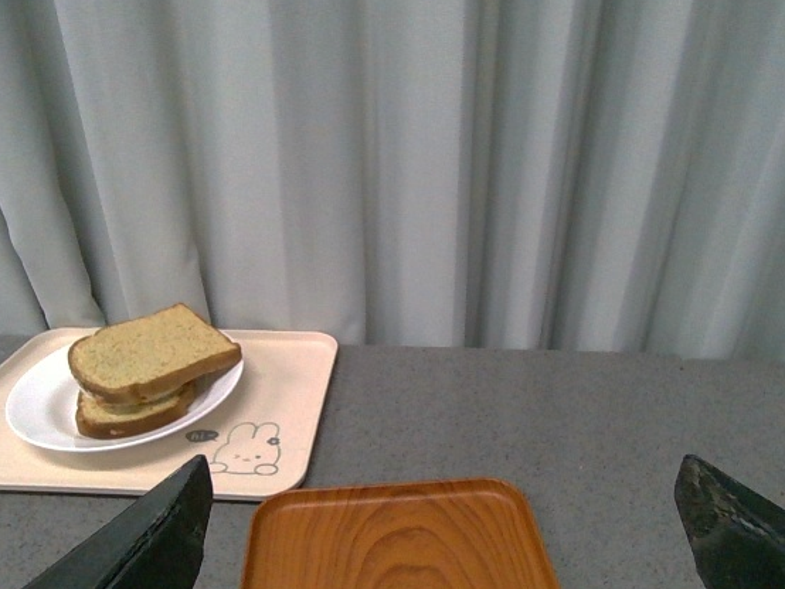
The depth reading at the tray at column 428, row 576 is 40.5 centimeters.
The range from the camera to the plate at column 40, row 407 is 57.5 centimeters.
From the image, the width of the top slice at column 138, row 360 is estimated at 13.8 centimeters.
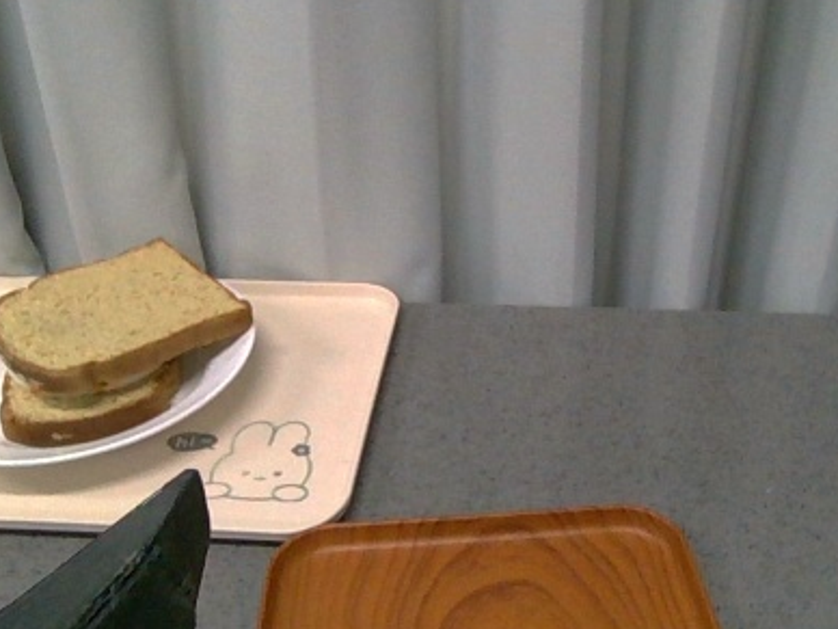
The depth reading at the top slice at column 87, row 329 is 52.4 centimeters.
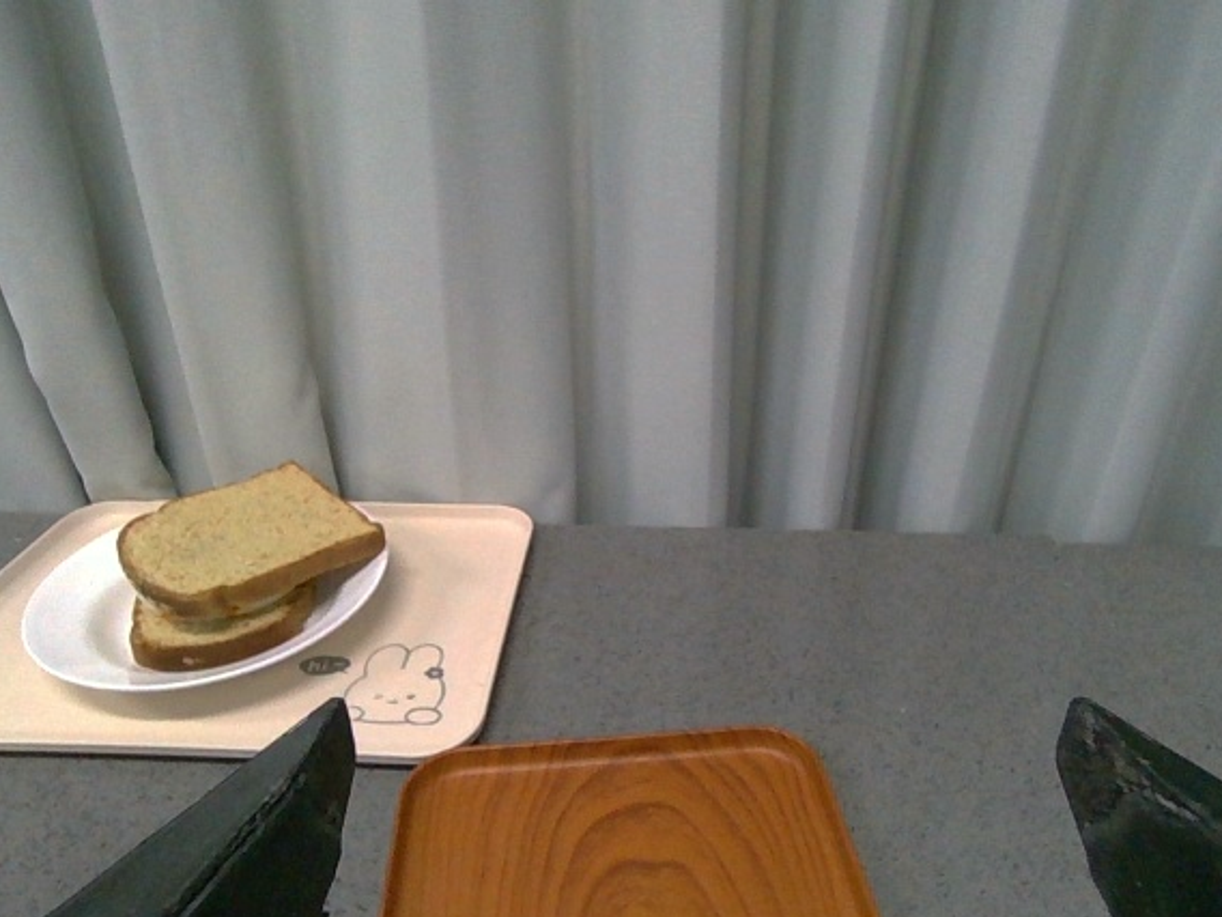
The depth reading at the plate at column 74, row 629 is 56.1 centimeters.
